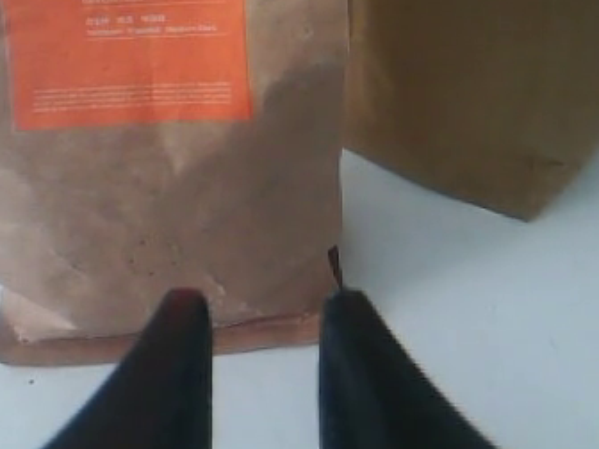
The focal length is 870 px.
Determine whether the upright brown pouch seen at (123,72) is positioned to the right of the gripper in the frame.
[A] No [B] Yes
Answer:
[A]
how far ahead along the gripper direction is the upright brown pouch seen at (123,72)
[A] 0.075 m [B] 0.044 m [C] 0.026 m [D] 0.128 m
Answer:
[D]
